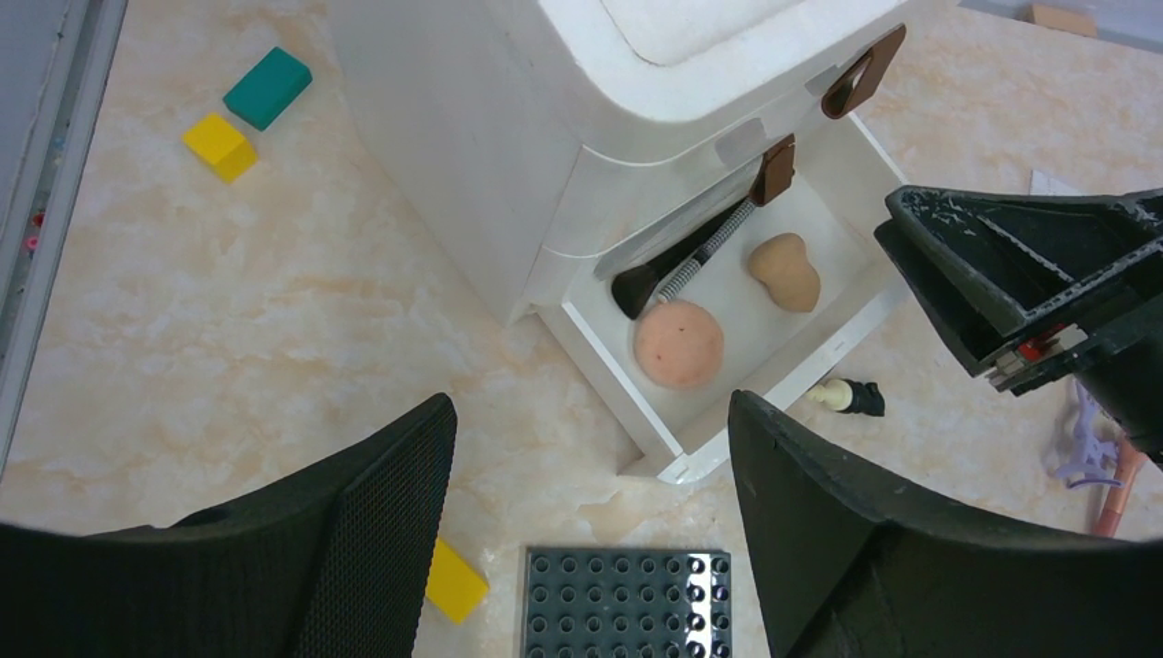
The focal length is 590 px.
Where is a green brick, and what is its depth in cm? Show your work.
Position in the image: (276, 81)
Edges: (239, 117), (297, 60)
Span in the image = √((297 − 239)² + (117 − 60)²) = 81 px
True span ≈ 5.1 cm
Depth = focal length × true span / span in the image = 590 × 5.1 / 81 = 37.1 cm
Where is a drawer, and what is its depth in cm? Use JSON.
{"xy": [768, 343], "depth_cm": 40.8}
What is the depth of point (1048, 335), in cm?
23.1
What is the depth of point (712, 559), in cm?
36.9
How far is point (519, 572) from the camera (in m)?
0.347
